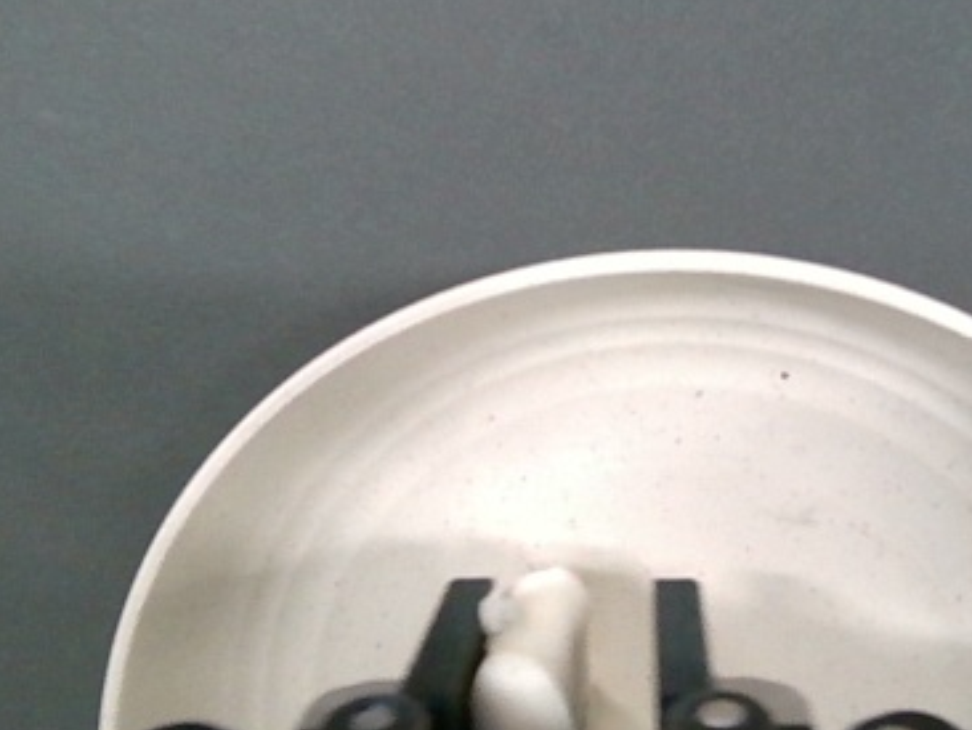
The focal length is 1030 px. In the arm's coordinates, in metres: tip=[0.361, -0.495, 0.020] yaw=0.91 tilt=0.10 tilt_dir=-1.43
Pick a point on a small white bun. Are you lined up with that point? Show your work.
Small white bun: at (535, 710)
Going straight down, the gripper lands at: (575, 684)
Gap right in the picture ≈ 0.000 m
Gap up in the picture ≈ 0.014 m, after correcting for the viewing angle (in raw pixels, the point is below the landing spot)
Picture right, in the arm's axes = (cos(yaw), sin(yaw)) = (cos(0.91), sin(0.91)) = (0.614, 0.790)
Picture up, in the arm's axes = (-sin(yaw), cos(yaw)) = (-0.790, 0.614)
Move = gap right × picture right + gap up × picture up = 0.000 × (0.614, 0.790) + 0.014 × (-0.790, 0.614) = (-0.011, 0.009) m
Target = tip + move = (0.361, -0.495) + (-0.011, 0.009) = (0.350, -0.486) m
Distance to move = √((-0.011)² + 0.009²) = 0.014 m
Lined up (within 0.02 m)? 0.014 < 0.02, so yes
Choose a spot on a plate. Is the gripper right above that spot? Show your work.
Plate: at (898, 444)
Going straight down, the gripper lands at: (575, 684)
Gap right in the picture ≈ 0.054 m
Gap up in the picture ≈ 0.033 m
Picture right, in the arm's axes = (cos(yaw), sin(yaw)) = (cos(0.91), sin(0.91)) = (0.614, 0.790)
Picture up, in the arm's axes = (-sin(yaw), cos(yaw)) = (-0.790, 0.614)
Move = gap right × picture right + gap up × picture up = 0.054 × (0.614, 0.790) + 0.033 × (-0.790, 0.614) = (0.007, 0.063) m
Target = tip + move = (0.361, -0.495) + (0.007, 0.063) = (0.368, -0.432) m
Distance to move = √(0.007² + 0.063²) = 0.063 m
Lined up (within 0.02 m)? 0.063 ≥ 0.02, so no
